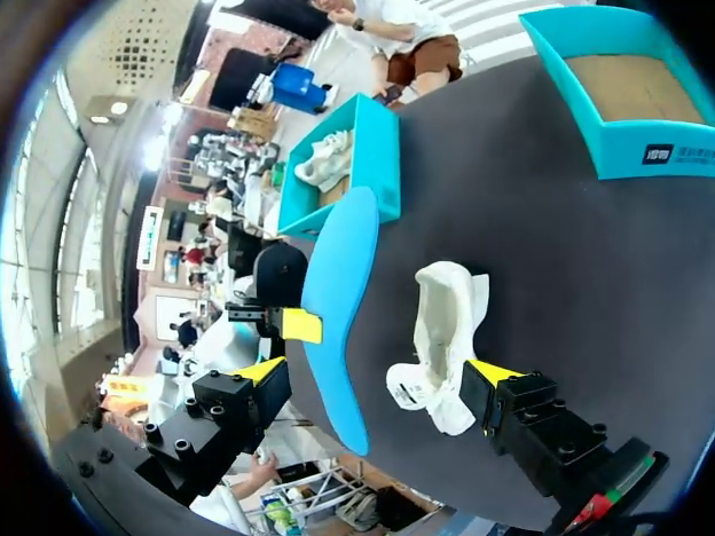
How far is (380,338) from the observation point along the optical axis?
0.523m

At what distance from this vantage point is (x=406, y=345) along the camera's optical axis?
0.468m

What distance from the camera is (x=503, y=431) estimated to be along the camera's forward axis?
0.058m

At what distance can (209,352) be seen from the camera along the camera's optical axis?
335mm

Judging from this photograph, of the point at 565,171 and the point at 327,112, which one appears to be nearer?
the point at 565,171

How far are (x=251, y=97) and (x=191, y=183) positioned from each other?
2.808m

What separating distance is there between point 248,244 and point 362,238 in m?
1.770

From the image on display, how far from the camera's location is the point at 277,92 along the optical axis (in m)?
2.248

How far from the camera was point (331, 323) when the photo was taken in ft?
0.581

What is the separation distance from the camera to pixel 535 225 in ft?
0.962

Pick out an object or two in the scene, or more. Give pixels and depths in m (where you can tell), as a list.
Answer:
- insole (338, 296): 0.176 m
- empty shoebox (635, 131)
- shoe (442, 338): 0.328 m

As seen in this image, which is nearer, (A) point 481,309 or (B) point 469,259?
(A) point 481,309

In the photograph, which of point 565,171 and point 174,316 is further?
point 174,316

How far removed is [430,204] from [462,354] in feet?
0.980

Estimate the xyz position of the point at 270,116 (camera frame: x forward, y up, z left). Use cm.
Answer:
(441.9, 341.6, 201.1)

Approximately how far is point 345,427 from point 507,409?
18.3cm

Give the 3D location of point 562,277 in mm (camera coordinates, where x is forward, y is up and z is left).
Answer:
(254, -12, -292)

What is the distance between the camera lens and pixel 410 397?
0.869 feet
